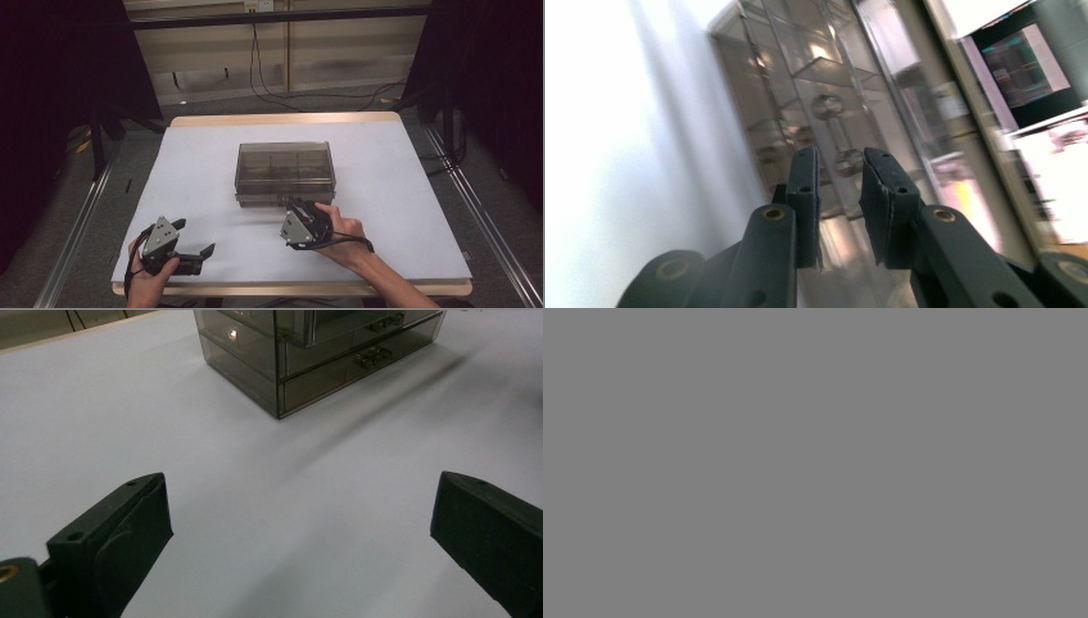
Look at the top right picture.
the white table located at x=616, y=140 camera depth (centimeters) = 13.2
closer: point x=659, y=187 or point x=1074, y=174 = point x=659, y=187
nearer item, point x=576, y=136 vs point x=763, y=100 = point x=576, y=136
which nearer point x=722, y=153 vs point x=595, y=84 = point x=595, y=84
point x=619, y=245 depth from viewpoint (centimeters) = 11.8
